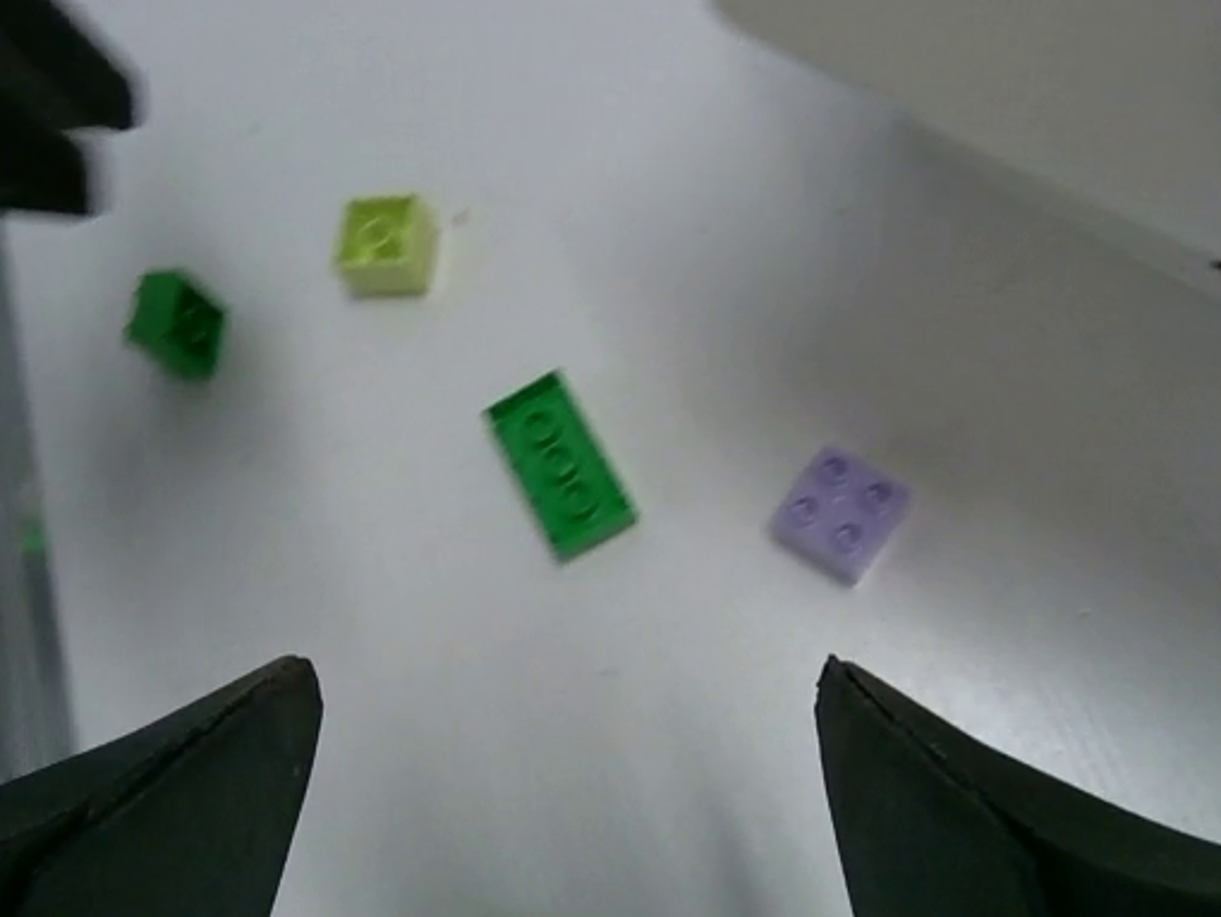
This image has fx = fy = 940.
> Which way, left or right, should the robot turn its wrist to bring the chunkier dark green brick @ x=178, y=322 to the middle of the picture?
left
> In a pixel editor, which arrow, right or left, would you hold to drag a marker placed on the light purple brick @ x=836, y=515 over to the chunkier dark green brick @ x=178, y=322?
left
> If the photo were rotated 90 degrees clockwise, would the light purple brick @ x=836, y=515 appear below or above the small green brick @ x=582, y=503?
below
